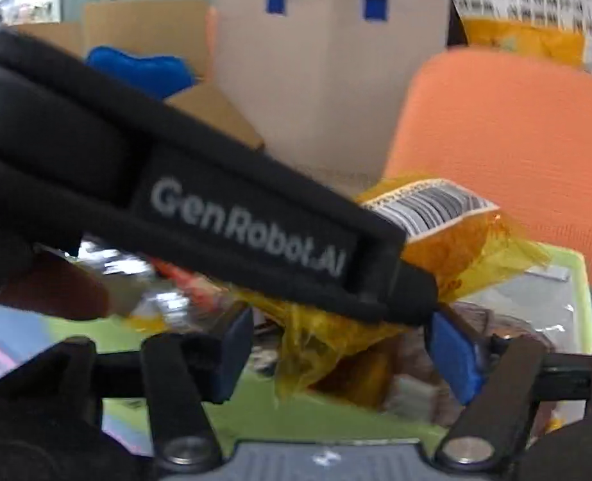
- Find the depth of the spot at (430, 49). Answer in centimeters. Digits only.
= 70.2
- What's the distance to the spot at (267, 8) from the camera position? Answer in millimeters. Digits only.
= 768
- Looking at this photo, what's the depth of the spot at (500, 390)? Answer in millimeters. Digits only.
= 72
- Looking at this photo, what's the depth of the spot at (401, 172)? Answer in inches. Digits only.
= 25.9
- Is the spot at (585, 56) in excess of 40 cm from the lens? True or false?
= True.
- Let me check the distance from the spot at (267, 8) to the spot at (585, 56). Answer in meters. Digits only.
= 0.621
